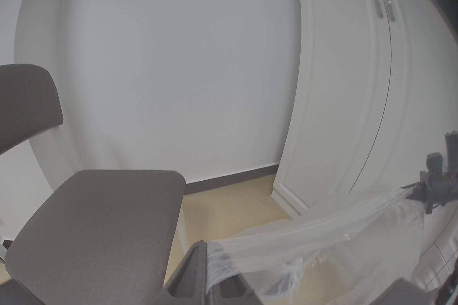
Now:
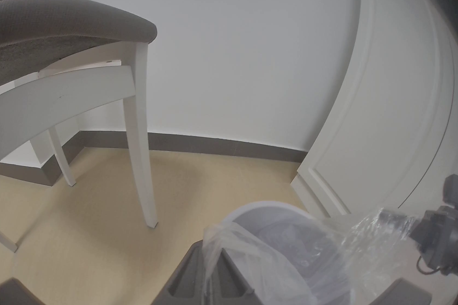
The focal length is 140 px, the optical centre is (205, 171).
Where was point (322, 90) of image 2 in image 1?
[280, 117]
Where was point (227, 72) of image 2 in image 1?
[206, 133]
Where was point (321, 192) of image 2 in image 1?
[292, 199]
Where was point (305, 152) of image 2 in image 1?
[277, 165]
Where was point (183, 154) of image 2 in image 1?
[187, 196]
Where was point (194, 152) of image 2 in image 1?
[194, 192]
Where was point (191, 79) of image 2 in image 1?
[182, 145]
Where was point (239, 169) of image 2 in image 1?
[230, 196]
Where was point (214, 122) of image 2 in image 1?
[204, 168]
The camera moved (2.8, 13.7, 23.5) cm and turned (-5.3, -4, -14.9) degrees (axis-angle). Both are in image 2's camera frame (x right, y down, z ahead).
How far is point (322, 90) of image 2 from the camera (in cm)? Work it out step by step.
Match in image 1: (280, 117)
Lens distortion: too large to triangulate
Depth ≈ 53.1 cm
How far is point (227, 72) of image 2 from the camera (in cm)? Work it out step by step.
Match in image 1: (206, 133)
Lens distortion: too large to triangulate
Depth ≈ 48.1 cm
